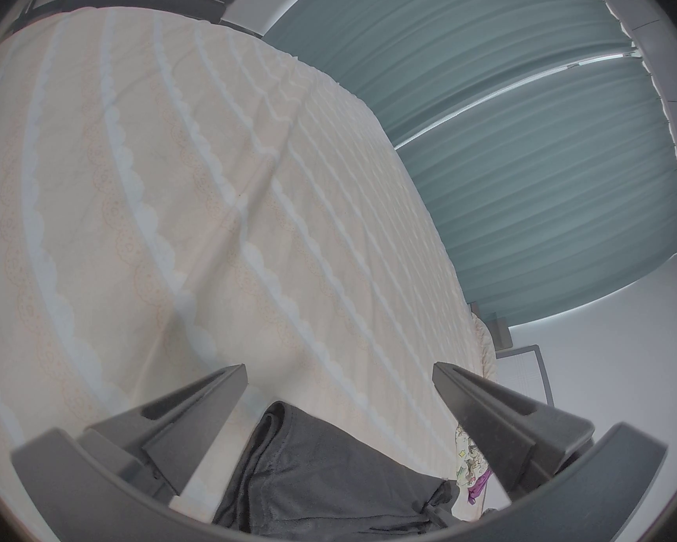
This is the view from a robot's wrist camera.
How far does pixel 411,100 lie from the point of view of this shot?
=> 108.4 centimeters
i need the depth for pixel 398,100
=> 111.5 centimeters
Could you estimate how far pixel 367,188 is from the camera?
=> 45.0 centimeters
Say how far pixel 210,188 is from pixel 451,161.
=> 152.0 centimeters
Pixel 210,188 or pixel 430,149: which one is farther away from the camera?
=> Pixel 430,149
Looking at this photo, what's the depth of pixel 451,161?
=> 118.2 centimeters
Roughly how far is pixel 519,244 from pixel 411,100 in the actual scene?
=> 131.2 centimeters
